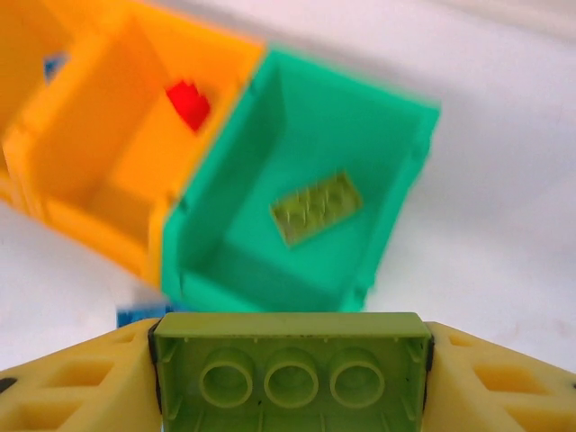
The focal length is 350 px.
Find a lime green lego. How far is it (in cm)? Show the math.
Pixel: (288, 351)
Opposite edges: (157, 372), (428, 372)
Apparent size = 428 - 157 = 271 px
Actual size: about 6.4 cm
Distance = focal length * actual size / apparent size = 350 * 6.4 / 271 = 8.3 cm
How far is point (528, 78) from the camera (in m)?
0.302
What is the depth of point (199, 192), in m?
0.211
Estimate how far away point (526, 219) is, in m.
0.268
